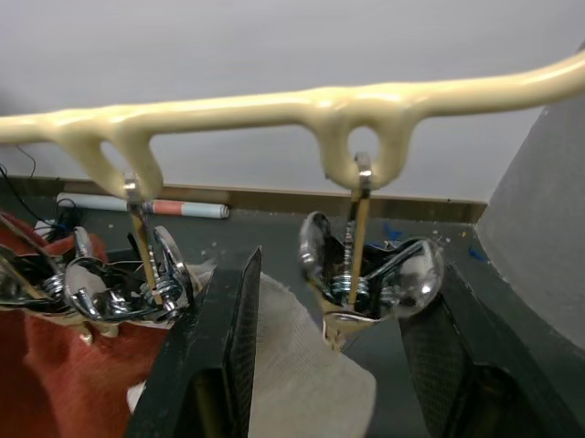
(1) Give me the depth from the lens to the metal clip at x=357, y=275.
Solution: 7.5 cm
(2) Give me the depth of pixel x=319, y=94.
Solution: 6.0 cm
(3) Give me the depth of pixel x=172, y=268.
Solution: 8.0 cm
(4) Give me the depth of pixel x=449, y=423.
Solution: 6.9 cm
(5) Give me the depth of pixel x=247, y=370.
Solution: 7.4 cm
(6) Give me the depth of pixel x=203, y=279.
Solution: 8.1 cm
